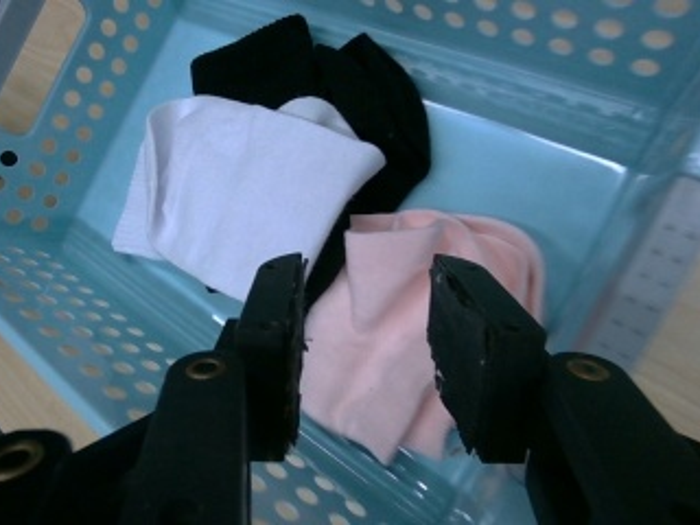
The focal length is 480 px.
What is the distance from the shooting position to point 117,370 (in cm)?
18.9

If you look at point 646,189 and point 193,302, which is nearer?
point 646,189

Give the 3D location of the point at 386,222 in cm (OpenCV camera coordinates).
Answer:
(1.5, -1.7, 20.6)

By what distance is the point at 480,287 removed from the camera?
8.9 cm

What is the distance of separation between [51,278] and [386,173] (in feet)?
0.596

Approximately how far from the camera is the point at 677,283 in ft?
0.352

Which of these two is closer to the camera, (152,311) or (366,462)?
(366,462)

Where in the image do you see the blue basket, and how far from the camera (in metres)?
(16, 318), 0.188 metres

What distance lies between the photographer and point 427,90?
0.222 meters

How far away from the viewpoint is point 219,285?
19.9 centimetres

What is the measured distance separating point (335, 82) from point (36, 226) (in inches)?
7.81

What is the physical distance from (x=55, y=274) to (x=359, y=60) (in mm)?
195

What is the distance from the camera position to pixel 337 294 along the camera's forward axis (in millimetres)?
200

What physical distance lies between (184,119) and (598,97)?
0.596ft

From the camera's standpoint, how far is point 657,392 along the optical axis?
17.5cm

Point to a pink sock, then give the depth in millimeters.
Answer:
[390,307], 190 millimeters

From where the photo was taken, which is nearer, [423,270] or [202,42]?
[423,270]

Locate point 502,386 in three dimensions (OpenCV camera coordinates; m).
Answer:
(0.024, 0.019, 0.075)

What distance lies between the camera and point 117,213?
11.03 inches
